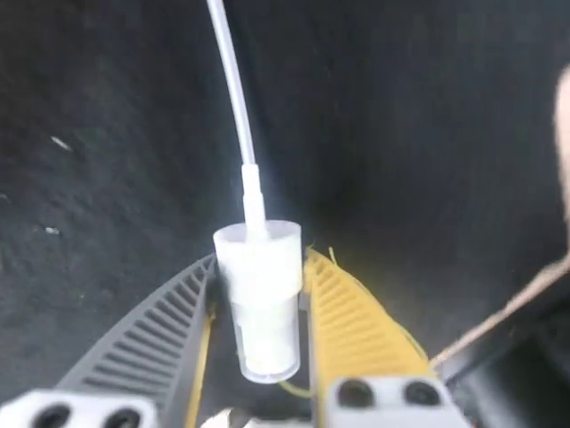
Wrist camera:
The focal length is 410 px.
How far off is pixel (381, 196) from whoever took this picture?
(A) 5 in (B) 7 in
A

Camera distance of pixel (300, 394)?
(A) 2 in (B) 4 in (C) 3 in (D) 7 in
D

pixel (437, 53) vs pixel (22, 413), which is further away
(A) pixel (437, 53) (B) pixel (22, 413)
A

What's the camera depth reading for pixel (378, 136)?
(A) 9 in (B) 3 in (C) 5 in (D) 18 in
C

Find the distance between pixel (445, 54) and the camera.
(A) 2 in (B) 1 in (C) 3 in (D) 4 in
D

